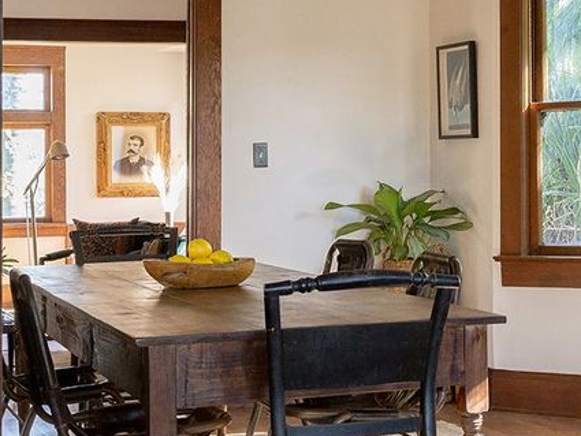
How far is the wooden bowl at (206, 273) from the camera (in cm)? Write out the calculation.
Edge pixels: (144, 270), (254, 268)
Physical size ~ 32.4 cm
Size in the image = sqrt((254 - 144)**2 + (270 - 268)**2) = 110 px
Focal length ~ 1280 px
Distance from the camera = focal length * physical size / size in the image = 1280 * 32.4 / 110 = 377.0 cm
